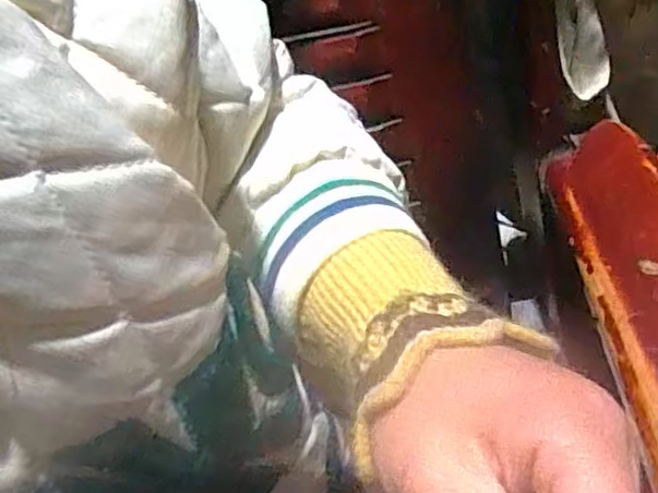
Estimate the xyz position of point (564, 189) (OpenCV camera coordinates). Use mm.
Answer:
(161, -39, 454)

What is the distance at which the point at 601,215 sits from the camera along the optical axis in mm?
424

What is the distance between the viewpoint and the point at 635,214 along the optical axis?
41.2 centimetres

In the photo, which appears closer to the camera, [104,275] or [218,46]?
[104,275]

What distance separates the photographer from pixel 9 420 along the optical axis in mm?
209

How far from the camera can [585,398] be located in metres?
0.184

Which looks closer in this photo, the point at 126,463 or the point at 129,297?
the point at 129,297

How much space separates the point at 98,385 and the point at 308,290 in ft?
0.337

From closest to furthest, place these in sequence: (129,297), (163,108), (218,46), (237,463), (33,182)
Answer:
(33,182) < (129,297) < (163,108) < (237,463) < (218,46)

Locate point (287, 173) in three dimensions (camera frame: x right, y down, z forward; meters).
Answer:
(-0.015, -0.032, 0.307)

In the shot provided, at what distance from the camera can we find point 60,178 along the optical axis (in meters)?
0.176

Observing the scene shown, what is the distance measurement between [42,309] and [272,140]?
14.9 cm

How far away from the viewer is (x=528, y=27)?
1.510ft

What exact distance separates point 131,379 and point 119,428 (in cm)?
2.2

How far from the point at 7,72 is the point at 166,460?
12.3cm

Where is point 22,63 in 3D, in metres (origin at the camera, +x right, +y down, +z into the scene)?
(-0.063, -0.040, 0.166)

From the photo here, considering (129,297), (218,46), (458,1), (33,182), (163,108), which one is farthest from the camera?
(458,1)

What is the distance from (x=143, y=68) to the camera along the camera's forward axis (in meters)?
0.214

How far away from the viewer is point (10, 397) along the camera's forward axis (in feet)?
0.668

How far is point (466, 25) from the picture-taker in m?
0.479

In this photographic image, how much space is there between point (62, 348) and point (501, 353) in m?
0.117

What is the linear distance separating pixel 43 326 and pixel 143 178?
42 mm
